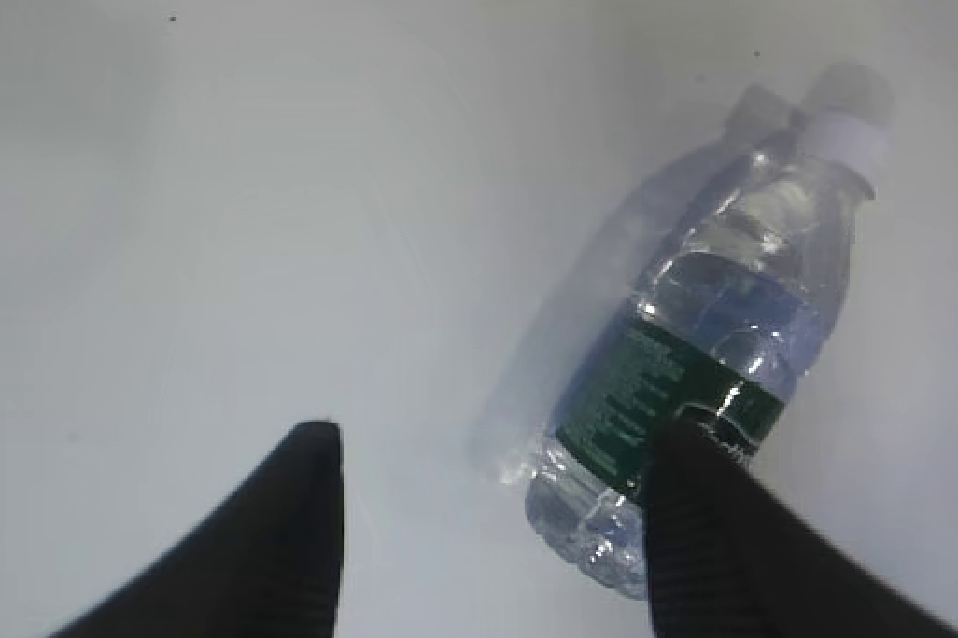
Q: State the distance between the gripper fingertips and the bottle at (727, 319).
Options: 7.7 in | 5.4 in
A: 7.7 in
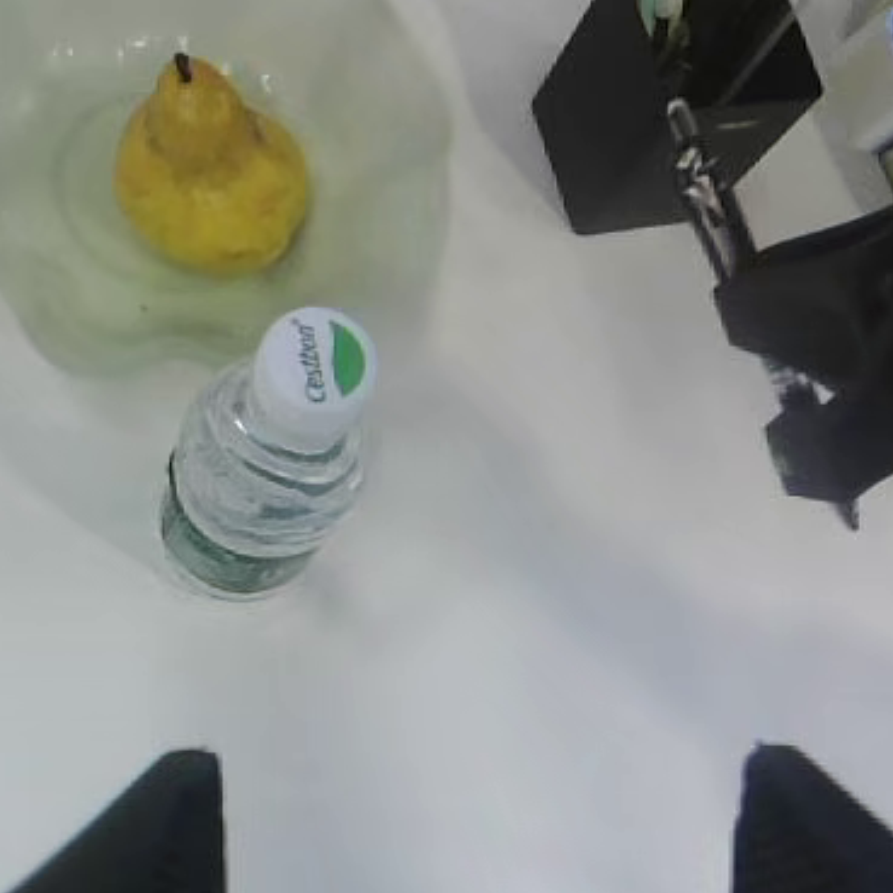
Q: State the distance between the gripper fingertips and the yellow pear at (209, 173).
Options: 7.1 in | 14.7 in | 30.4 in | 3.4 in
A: 14.7 in
